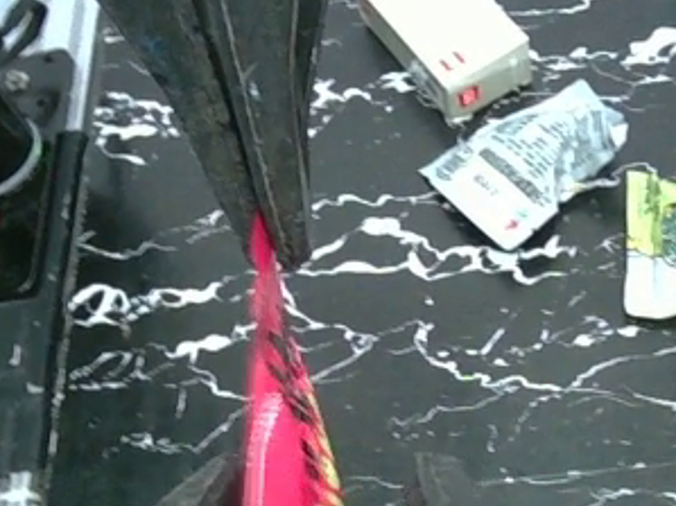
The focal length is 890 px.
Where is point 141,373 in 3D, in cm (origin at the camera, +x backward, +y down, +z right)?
(-48.1, 6.6, -10.6)

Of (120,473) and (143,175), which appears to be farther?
(143,175)

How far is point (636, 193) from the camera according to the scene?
17.73 inches

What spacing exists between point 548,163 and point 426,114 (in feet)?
0.333

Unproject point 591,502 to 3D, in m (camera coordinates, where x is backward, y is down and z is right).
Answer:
(-0.384, 0.112, 0.114)

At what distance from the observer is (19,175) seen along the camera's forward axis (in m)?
0.562

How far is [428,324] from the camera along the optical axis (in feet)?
1.493

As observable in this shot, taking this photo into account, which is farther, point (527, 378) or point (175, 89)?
point (527, 378)

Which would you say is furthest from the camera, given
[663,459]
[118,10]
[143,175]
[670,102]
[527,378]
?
[143,175]

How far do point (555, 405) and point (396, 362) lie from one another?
0.082m

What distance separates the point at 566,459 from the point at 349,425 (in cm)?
10.6

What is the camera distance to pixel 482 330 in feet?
1.460

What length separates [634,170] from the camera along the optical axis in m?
0.477

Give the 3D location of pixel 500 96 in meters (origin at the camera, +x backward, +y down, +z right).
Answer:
(-0.526, -0.089, 0.095)

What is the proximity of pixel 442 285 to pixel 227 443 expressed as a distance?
0.451ft

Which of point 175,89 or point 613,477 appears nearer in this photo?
point 175,89

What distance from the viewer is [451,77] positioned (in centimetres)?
49.9

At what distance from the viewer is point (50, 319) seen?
51.8 cm

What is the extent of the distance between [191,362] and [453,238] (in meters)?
0.155

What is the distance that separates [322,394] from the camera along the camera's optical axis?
1.466 ft

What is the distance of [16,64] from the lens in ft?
2.106

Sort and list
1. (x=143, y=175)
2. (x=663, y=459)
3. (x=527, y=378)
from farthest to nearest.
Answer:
(x=143, y=175), (x=527, y=378), (x=663, y=459)

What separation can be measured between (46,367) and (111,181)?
0.128m
